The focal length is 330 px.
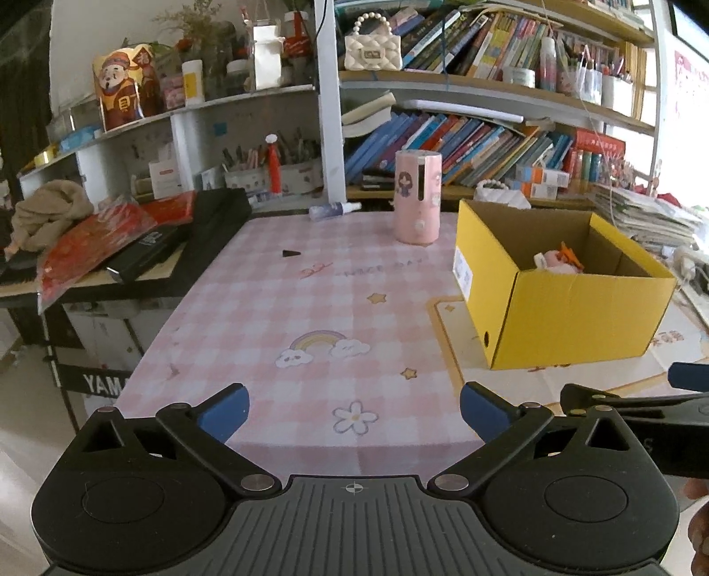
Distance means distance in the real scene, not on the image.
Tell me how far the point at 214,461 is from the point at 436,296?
1.329 feet

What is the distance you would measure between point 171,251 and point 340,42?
22.46 inches

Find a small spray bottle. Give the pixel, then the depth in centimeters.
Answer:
[335, 209], 70.0 centimeters

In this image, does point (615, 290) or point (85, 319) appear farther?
point (85, 319)

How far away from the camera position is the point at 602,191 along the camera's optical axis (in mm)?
637

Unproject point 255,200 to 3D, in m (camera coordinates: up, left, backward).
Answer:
(0.277, 0.263, -0.807)

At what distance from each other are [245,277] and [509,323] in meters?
0.395

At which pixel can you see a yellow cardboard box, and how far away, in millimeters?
(572, 310), 273 millimeters

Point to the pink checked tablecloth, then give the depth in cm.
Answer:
(310,301), 44.1 cm

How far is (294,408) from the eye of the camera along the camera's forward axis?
295 millimetres

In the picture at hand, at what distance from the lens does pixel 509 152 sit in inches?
28.63

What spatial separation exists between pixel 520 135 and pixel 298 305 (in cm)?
71.8

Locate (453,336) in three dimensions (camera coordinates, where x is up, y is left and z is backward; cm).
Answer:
(-3.5, -11.3, -37.2)

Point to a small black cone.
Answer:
[290,254]

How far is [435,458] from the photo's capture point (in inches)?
10.24

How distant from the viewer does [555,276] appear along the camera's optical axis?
0.255 metres

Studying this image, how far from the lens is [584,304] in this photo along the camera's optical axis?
268mm

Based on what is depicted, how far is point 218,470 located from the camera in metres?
0.062

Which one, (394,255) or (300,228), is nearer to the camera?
(394,255)

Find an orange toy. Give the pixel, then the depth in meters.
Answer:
(570, 257), 0.367 meters

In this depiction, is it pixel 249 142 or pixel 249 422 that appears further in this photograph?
pixel 249 142

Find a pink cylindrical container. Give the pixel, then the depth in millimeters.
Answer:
(418, 197), 532 millimeters

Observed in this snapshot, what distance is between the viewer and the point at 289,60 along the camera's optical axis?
634 mm
